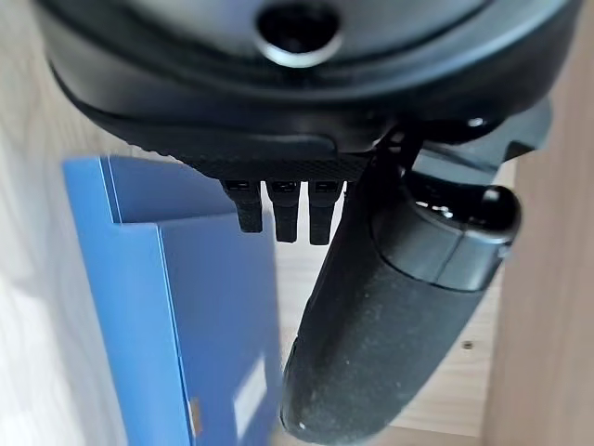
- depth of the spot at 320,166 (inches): 3.2
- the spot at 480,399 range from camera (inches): 15.6
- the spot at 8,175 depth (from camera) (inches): 6.7
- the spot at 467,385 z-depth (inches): 15.6
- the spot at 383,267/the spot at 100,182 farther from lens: spot at 100,182
